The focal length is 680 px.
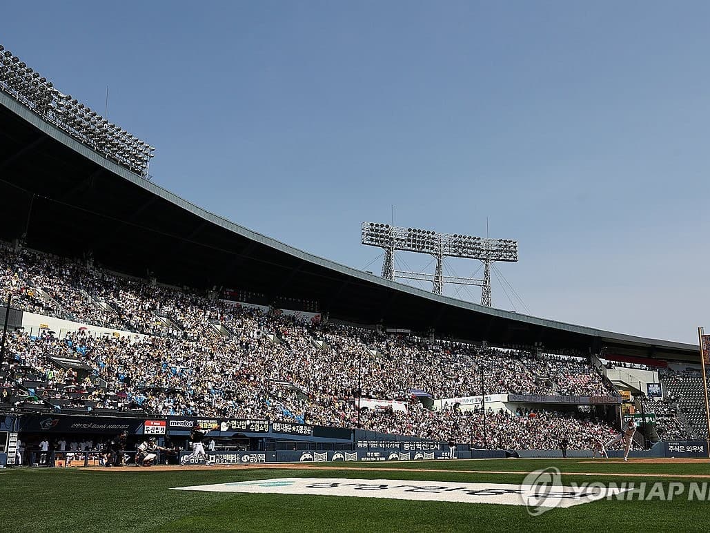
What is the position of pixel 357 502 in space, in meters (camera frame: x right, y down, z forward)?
(0.03, 3.40, 9.81)

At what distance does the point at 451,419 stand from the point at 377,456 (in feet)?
48.2

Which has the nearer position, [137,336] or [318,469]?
[318,469]

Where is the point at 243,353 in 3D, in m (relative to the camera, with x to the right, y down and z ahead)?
(-7.81, 6.05, 47.83)

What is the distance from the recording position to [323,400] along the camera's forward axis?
152 feet

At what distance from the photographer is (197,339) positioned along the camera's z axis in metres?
46.6

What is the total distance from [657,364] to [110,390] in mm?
58624

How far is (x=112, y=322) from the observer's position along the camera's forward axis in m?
43.4

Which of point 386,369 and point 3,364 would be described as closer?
point 3,364

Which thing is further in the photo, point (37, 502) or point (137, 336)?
point (137, 336)

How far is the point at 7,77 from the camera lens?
1551 inches

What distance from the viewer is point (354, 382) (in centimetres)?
5072

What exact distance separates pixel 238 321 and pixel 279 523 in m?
46.4

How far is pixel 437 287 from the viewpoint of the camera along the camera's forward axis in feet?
233

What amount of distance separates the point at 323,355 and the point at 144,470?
106ft

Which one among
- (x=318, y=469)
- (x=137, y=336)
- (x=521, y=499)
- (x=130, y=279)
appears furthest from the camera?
(x=130, y=279)

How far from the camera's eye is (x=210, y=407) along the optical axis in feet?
124

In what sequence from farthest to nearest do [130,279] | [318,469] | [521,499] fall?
[130,279]
[318,469]
[521,499]

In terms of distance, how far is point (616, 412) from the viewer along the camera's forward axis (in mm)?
59752

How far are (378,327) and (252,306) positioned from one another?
44.8 ft

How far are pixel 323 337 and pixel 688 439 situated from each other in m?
30.9

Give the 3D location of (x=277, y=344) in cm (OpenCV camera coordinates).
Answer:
(-598, 596, 5246)

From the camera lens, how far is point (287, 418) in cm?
4106
